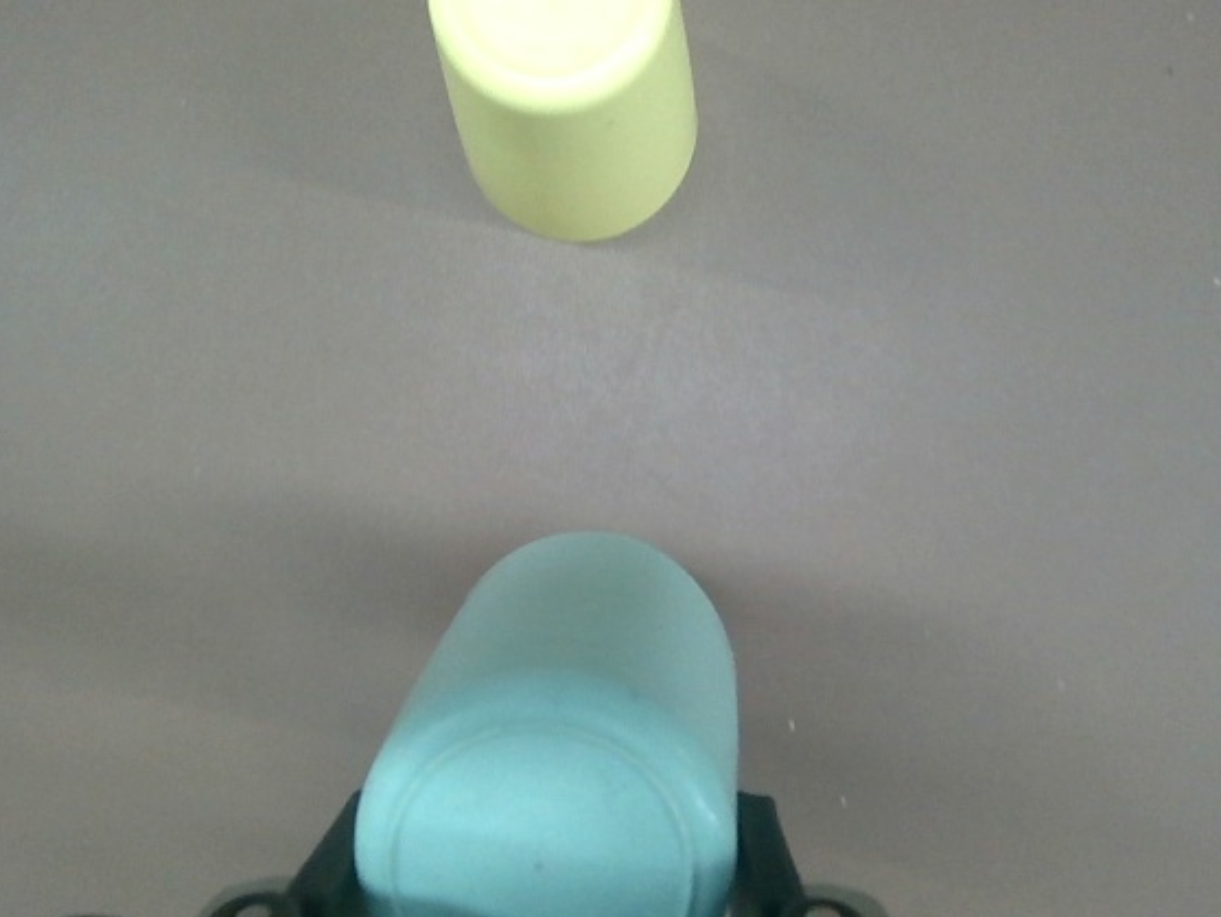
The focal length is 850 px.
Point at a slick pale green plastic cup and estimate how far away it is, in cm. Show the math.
Position in the image: (548, 808)
Edges: (366, 785), (734, 785)
Span in pixels = 734 - 366 = 368 px
True span ≈ 5.2 cm
Depth = focal length · true span / span in pixels = 850 · 5.2 / 368 = 12.0 cm
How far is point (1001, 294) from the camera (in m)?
0.270
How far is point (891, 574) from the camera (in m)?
0.278
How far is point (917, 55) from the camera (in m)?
0.266
